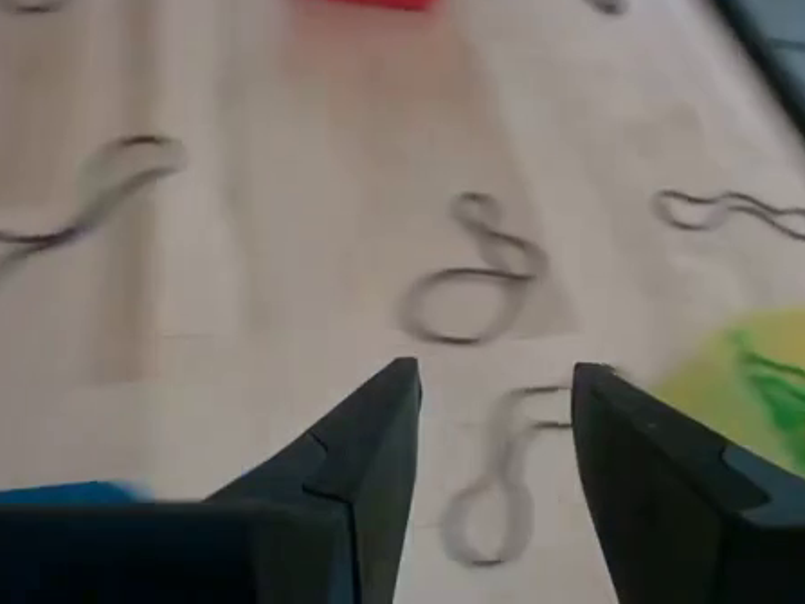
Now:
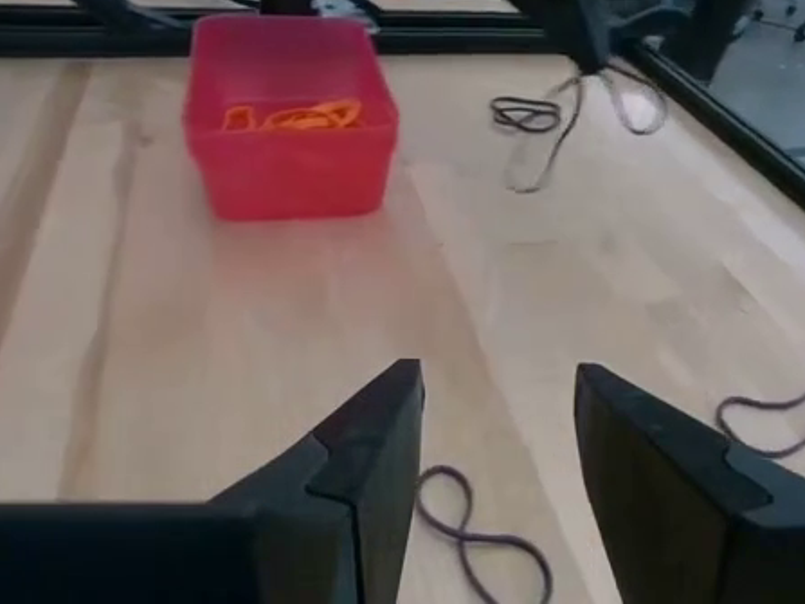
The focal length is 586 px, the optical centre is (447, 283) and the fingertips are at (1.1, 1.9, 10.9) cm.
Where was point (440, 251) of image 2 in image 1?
[480, 53]
